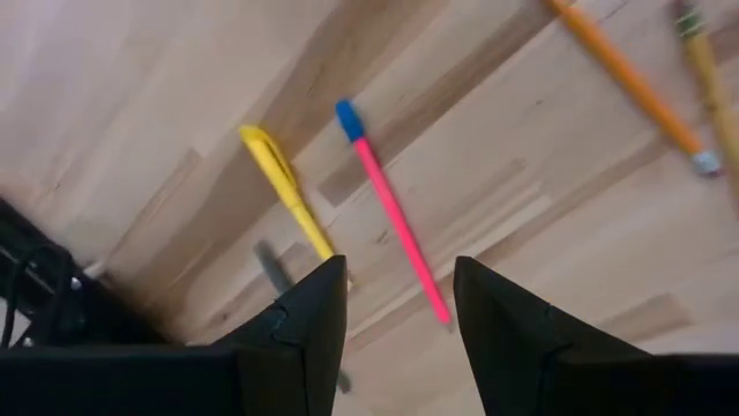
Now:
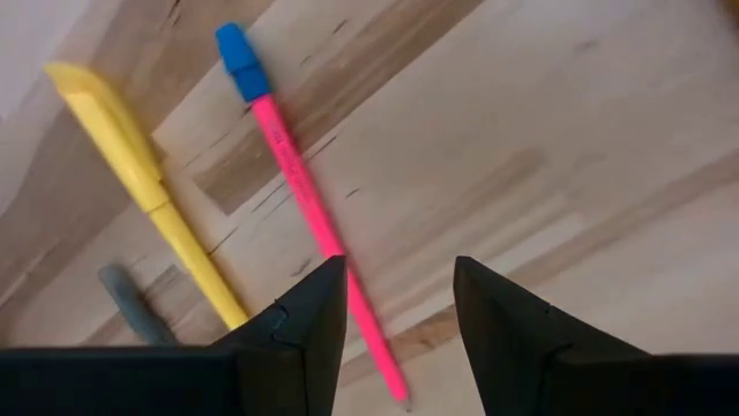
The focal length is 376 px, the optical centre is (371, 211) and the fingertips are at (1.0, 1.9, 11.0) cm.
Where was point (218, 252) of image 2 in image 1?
[329, 230]
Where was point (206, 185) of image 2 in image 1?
[323, 189]
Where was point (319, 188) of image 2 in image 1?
[392, 187]
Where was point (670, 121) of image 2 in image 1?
[593, 139]
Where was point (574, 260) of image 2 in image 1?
[550, 222]
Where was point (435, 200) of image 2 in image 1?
[461, 191]
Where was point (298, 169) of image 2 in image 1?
[379, 177]
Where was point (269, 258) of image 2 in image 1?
[360, 232]
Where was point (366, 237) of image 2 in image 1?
[420, 215]
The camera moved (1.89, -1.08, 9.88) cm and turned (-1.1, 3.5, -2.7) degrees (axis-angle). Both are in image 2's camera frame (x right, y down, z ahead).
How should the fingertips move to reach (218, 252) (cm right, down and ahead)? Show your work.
Match in image 1: (329, 230)
Lens distortion: small
Corrected for the turn = (329, 230) rotated by (1.1, -3.5, 2.7) degrees = (305, 220)
Shift in x = 305 - 218 = 87 px
Pixels from centre = 305 - 371 = -66 px
Depth = (focal length * move right - pixels from centre * move ahead) / shift = (376 * 1.89 - (-66) * 9.88) / 87 = (710.64 - (-652.08)) / 87 = 1362.72 / 87 = 15.7 cm
Right of the camera = (x - centre x) * depth / focal length = (218 - 371) * 15.7 / 376 = -6.4 cm
Down from the camera = (y - centre y) * depth / focal length = (252 - 211) * 15.7 / 376 = 1.7 cm
Offset = (right, down, depth) - fingertips = (-6.4, 1.7, 15.7) - (1.0, 1.9, 11.0) = (-7.4, -0.2, 4.7) cm
Between the fingers? no
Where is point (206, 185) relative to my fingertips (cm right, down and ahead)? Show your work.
Match in image 1: (323, 189)
Lens distortion: small
Corrected for the turn = (323, 189) rotated by (1.1, -3.5, 2.7) degrees = (301, 179)
Shift in x = 301 - 206 = 95 px
Pixels from centre = 301 - 371 = -70 px
Depth = (focal length * move right - pixels from centre * move ahead) / shift = (376 * 1.89 - (-70) * 9.88) / 95 = (710.64 - (-691.6)) / 95 = 1402.24 / 95 = 14.8 cm
Right of the camera = (x - centre x) * depth / focal length = (206 - 371) * 14.8 / 376 = -6.5 cm
Down from the camera = (y - centre y) * depth / focal length = (185 - 211) * 14.8 / 376 = -1.0 cm
Offset = (right, down, depth) - fingertips = (-6.5, -1.0, 14.8) - (1.0, 1.9, 11.0) = (-7.5, -2.9, 3.8) cm
Between the fingers? no
